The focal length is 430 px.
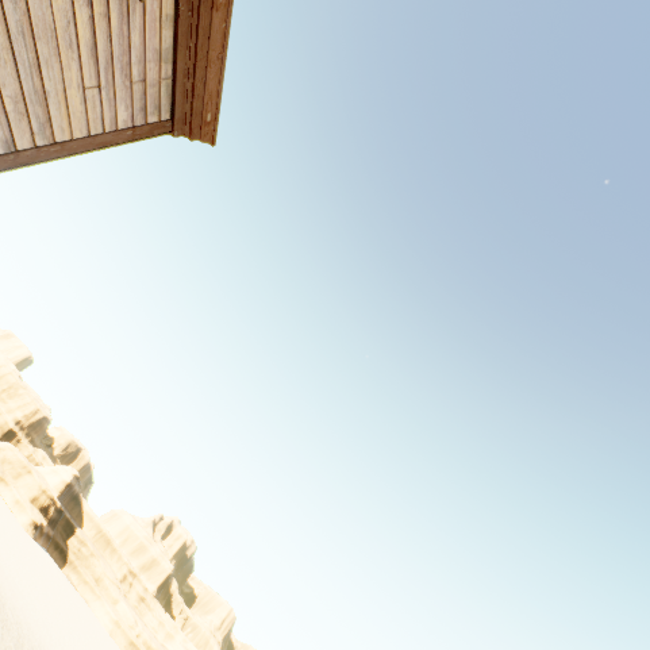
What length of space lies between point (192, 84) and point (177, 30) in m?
0.60

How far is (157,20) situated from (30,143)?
166cm

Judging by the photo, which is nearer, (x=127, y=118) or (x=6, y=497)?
(x=127, y=118)

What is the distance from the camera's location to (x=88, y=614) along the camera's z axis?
2644 inches

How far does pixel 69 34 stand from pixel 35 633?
1288 inches

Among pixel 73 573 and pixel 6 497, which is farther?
pixel 73 573

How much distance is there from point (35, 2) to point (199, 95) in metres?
1.73

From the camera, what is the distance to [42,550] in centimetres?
7024

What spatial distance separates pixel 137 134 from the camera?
4930mm

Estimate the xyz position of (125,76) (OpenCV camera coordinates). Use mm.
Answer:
(-1939, -2468, 4359)

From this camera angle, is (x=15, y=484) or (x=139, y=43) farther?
(x=15, y=484)

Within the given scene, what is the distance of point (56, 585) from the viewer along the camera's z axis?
54.5m

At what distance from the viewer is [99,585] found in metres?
83.0

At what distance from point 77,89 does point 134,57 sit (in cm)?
62

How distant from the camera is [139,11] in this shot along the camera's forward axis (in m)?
3.99

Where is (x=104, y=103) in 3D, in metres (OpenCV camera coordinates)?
(-2.16, -2.22, 4.43)

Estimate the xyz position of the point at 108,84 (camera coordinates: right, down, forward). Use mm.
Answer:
(-2065, -2351, 4309)

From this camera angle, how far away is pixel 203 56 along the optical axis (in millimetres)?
4619

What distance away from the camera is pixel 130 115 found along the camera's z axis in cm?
472

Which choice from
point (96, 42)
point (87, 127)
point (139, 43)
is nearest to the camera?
point (96, 42)

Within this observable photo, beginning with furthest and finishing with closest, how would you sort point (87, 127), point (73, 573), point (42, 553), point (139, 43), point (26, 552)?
point (73, 573) → point (42, 553) → point (26, 552) → point (87, 127) → point (139, 43)

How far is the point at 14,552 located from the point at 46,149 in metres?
50.3

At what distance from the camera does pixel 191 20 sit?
169 inches
